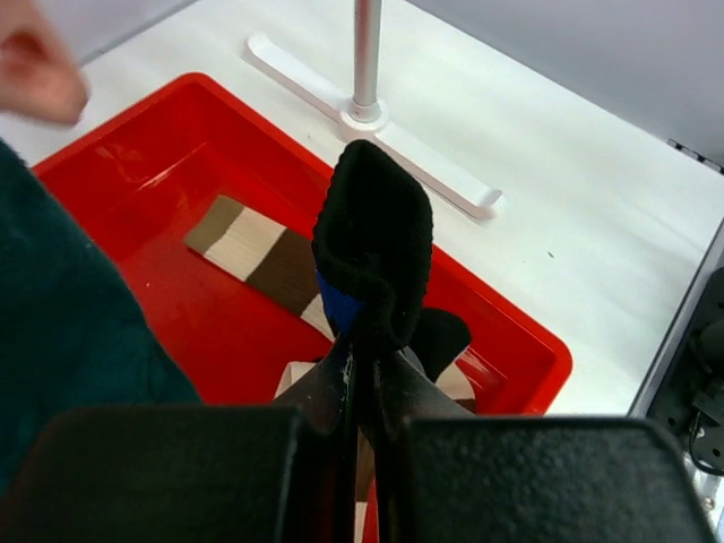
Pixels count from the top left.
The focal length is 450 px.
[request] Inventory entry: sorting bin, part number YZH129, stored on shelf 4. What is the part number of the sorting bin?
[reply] YZH129
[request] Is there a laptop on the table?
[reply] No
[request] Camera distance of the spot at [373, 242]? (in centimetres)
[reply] 13.6 centimeters.
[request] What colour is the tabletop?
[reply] White
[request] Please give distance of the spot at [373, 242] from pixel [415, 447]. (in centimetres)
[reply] 10.4 centimeters.
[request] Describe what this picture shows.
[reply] A black gripper holds a dark piece of fabric above a red tray containing a brown and cream striped fabric item, on a white table with a white metal stand.
